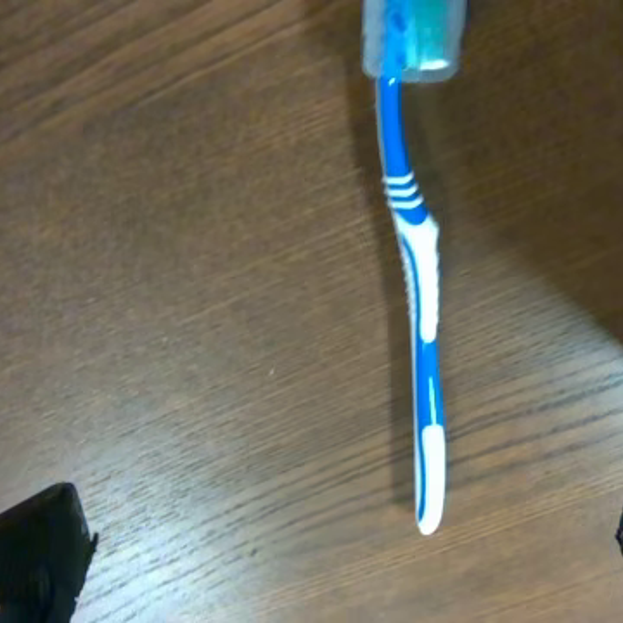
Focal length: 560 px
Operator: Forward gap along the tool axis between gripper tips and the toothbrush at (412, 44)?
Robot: 8 cm from the fingertips.
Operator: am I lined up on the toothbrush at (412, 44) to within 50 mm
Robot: No
